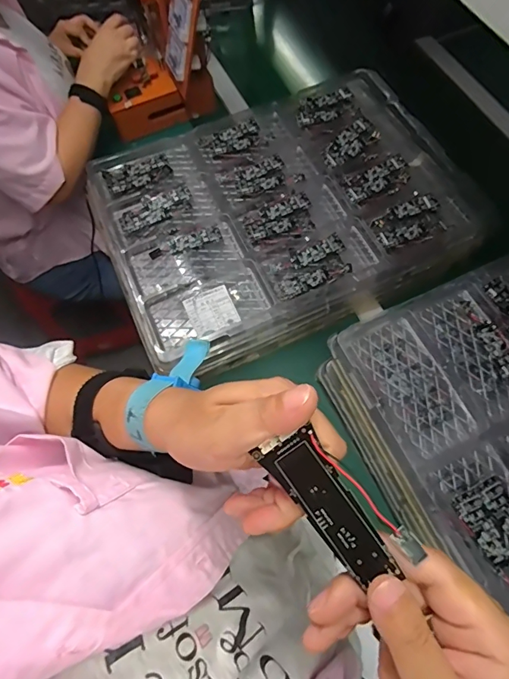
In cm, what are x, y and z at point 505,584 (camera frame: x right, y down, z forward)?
(25.7, 25.2, 44.0)

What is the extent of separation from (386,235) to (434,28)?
685 millimetres

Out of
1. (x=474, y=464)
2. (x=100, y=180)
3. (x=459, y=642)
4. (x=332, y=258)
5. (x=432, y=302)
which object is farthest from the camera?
(x=100, y=180)

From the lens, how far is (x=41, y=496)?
0.22 metres

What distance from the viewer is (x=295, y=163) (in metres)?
0.74

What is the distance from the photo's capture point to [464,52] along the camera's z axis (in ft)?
3.30

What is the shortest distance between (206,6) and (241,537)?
47.96 inches

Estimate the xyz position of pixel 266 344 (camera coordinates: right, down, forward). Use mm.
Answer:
(19, 8, 657)

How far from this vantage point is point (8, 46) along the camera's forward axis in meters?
0.65

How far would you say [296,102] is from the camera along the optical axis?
79.1 cm

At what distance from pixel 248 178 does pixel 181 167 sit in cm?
12.3

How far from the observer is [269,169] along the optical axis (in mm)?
735

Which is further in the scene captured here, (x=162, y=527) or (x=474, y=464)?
(x=474, y=464)

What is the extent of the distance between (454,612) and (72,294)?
41.54 inches

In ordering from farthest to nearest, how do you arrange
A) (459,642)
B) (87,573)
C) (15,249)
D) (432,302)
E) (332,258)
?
1. (15,249)
2. (332,258)
3. (432,302)
4. (87,573)
5. (459,642)

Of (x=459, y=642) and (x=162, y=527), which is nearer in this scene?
(x=459, y=642)

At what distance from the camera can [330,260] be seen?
65.7 cm

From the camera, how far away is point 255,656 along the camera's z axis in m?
0.24

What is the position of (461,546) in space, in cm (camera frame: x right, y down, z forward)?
(21.8, 21.8, 45.2)

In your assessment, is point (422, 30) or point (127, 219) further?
point (422, 30)

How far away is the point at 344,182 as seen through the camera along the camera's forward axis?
2.352 ft

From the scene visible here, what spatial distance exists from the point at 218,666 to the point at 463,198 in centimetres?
73.6

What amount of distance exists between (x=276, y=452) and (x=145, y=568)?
0.10 meters
